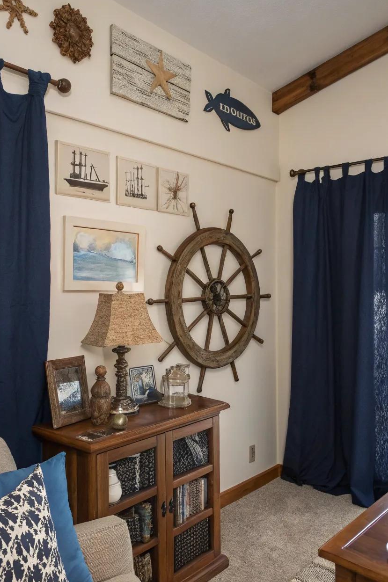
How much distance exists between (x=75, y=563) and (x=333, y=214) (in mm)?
2706

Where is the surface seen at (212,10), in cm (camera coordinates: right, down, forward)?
(10, -155, 259)

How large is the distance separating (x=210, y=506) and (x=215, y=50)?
8.85 ft

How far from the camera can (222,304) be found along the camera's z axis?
300 centimetres

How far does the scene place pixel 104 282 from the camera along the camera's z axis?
2.34 meters

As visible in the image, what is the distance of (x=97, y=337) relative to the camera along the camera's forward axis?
1979 millimetres

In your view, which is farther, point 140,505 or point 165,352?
point 165,352

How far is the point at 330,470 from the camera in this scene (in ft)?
10.5

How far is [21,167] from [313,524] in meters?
2.53

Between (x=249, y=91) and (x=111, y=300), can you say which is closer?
(x=111, y=300)

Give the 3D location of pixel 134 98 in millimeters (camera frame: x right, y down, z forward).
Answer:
(-319, -1025, 2489)

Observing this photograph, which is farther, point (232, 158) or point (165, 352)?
point (232, 158)

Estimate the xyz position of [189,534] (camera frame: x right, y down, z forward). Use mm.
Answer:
(-20, 1166, 2165)

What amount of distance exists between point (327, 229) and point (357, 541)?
86.5 inches

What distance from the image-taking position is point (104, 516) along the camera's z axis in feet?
5.75

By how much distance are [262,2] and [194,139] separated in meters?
0.81

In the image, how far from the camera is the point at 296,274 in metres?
3.44

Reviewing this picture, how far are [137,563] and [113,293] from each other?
116 cm

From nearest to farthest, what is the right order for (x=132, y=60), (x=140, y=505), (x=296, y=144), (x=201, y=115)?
1. (x=140, y=505)
2. (x=132, y=60)
3. (x=201, y=115)
4. (x=296, y=144)

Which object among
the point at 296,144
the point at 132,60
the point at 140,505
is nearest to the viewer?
the point at 140,505

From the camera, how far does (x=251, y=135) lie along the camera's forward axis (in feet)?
11.0

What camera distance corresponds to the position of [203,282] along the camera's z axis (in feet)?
9.55

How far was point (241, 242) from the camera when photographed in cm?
322
